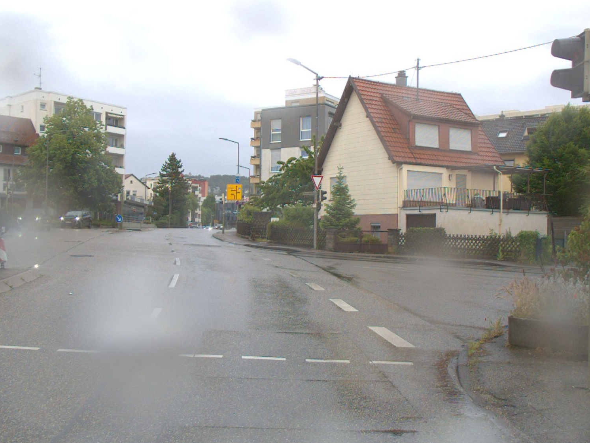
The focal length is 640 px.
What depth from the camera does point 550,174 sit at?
40312mm

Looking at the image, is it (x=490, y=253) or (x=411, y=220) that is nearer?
(x=490, y=253)

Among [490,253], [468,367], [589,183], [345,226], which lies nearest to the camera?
[468,367]

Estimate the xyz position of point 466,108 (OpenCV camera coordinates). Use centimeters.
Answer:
(1047, -658, 3922)

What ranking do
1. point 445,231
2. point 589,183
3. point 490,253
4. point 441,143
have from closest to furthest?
point 490,253 → point 445,231 → point 441,143 → point 589,183

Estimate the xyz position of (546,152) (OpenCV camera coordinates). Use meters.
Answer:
(15.84, -4.14, 40.61)

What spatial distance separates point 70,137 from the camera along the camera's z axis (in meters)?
70.7

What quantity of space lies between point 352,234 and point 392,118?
23.3 ft

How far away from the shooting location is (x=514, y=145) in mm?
53932

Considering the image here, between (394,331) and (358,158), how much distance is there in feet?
89.9

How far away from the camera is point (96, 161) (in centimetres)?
7188

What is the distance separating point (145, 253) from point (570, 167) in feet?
90.8

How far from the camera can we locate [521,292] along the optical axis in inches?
307

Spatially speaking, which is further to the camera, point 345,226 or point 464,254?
point 345,226

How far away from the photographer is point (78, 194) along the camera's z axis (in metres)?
74.3

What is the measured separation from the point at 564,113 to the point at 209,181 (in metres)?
33.0

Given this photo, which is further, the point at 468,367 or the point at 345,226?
the point at 345,226

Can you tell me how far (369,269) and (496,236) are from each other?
14.2m

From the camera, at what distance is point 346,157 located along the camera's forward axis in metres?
36.9

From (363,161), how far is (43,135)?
4868 centimetres

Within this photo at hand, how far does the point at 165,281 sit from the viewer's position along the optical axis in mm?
14748

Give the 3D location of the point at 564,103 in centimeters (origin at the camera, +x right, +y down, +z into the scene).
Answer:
(1728, -717, 4128)

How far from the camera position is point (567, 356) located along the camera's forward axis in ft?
22.3
